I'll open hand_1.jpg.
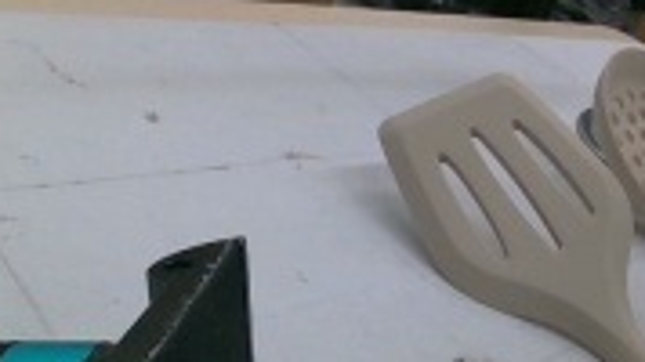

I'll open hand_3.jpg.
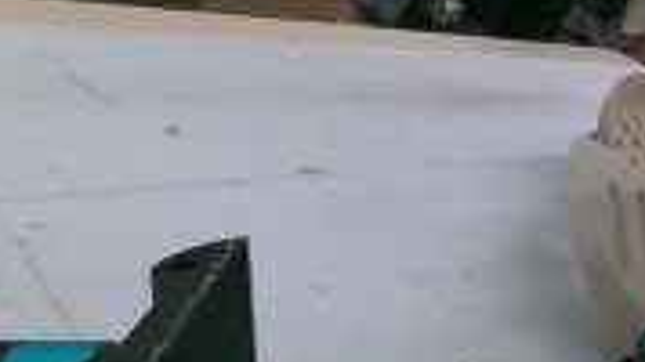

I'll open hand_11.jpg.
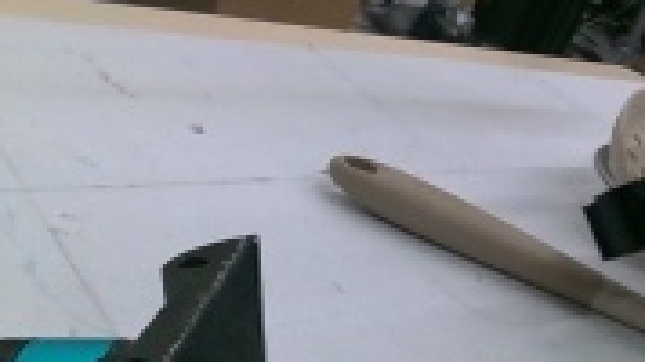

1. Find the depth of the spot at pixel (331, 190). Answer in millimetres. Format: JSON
{"result_mm": 323}
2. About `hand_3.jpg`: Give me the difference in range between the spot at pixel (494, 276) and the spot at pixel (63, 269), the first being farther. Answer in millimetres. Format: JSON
{"result_mm": 69}
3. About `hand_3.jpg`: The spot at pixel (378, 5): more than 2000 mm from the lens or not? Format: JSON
{"result": true}
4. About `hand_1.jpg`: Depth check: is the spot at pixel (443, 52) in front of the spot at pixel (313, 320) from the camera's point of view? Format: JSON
{"result": false}
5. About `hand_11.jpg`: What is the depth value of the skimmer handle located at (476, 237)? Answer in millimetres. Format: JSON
{"result_mm": 304}
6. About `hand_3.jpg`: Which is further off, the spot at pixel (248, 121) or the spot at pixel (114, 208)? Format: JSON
{"result": "spot at pixel (248, 121)"}
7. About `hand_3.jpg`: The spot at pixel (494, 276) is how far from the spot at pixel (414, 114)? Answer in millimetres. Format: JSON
{"result_mm": 142}
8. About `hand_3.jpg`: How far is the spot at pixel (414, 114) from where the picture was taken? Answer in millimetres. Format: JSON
{"result_mm": 420}
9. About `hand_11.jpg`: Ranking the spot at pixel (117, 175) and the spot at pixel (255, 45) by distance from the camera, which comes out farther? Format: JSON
{"result": "spot at pixel (255, 45)"}
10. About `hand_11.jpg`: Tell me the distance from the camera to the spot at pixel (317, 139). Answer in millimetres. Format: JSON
{"result_mm": 361}
